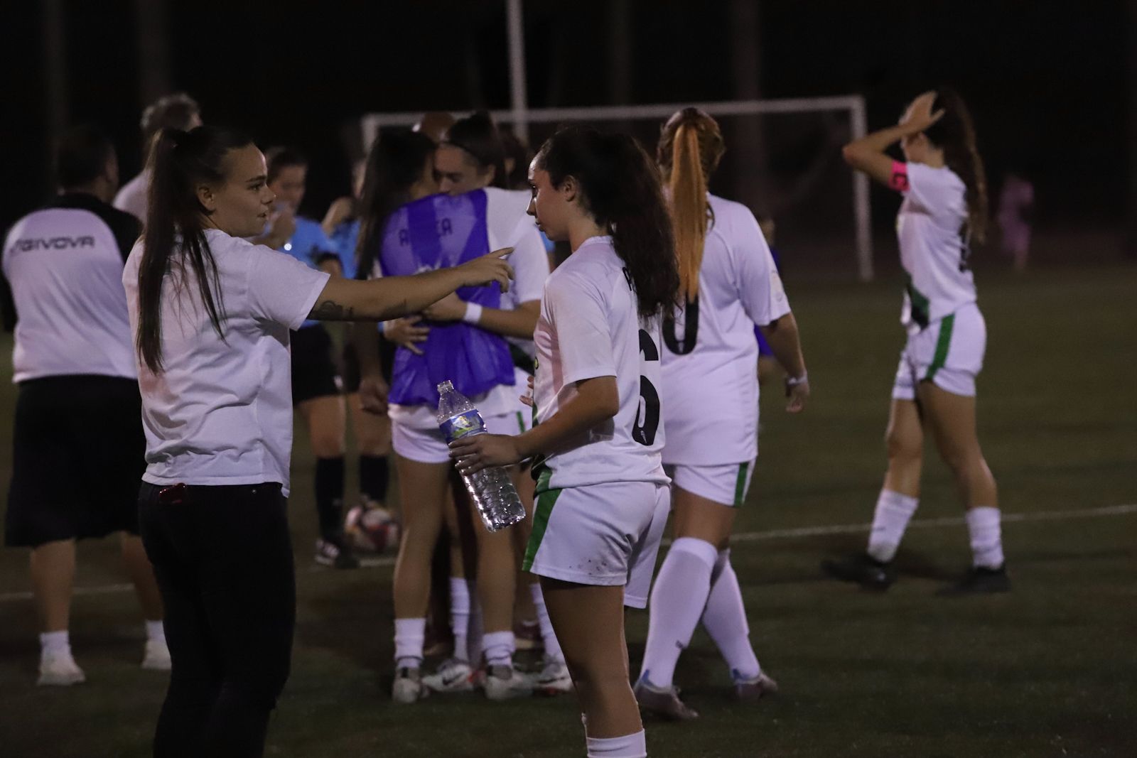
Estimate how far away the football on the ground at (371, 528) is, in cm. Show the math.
Opposite edges: (344, 528), (399, 528)
Physical span ≈ 28.6 cm
Span in the image = 399 − 344 = 55 px
Focal length ≈ 3210 px
Depth = focal length × physical span / span in the image = 3210 × 28.6 / 55 = 1669.2 cm
